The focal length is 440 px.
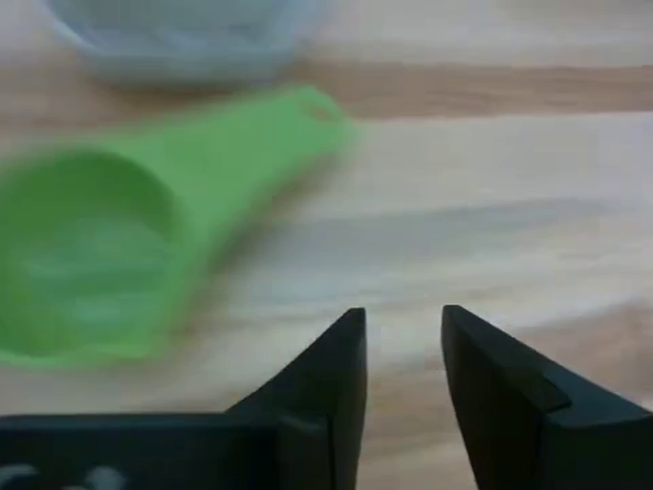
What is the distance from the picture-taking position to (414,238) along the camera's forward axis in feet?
0.630

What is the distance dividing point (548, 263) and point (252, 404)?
0.594ft

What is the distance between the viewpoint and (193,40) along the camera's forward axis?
0.578ft

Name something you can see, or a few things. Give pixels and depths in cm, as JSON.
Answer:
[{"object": "green measuring cup", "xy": [86, 245], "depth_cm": 15.4}]

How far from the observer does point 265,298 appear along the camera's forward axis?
174 mm

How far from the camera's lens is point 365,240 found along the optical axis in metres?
0.188

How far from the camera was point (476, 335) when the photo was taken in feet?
0.276

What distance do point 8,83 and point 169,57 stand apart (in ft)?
0.206

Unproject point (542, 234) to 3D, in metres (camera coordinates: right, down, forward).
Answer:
(0.104, -0.005, 0.204)

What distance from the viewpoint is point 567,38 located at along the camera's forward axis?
243mm

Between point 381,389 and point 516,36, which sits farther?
point 516,36

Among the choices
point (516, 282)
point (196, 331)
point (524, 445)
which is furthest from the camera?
point (516, 282)

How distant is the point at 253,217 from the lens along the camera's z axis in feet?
0.599

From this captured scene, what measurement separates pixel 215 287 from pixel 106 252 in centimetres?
3.9

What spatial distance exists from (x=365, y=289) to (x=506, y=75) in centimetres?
14.2

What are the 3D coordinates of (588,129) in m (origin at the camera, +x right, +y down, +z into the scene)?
(0.142, -0.062, 0.227)

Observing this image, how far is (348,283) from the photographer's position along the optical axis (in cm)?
18.1

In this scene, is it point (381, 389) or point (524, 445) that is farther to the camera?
point (381, 389)
